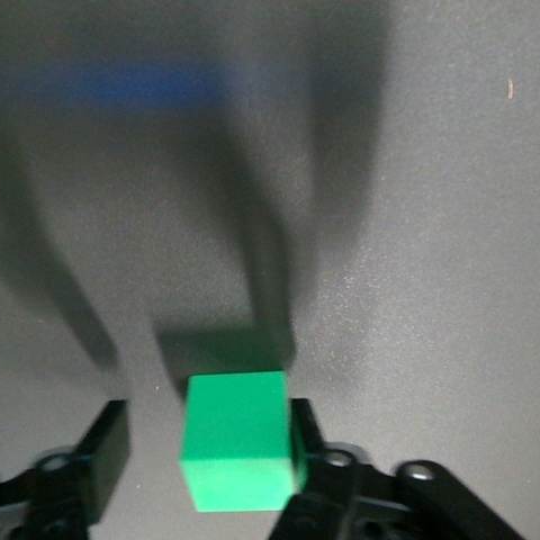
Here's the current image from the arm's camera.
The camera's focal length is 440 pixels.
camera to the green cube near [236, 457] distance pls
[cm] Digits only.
13.5

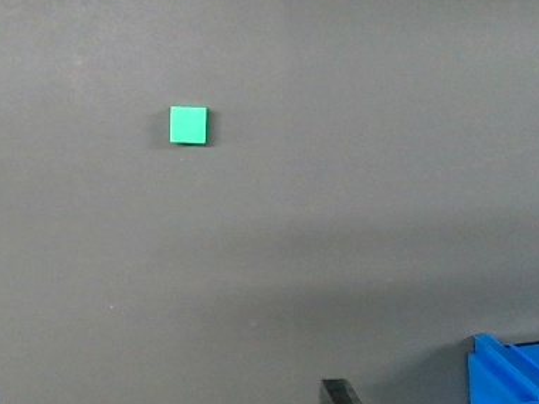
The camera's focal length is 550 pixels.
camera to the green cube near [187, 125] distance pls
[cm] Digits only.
54.7

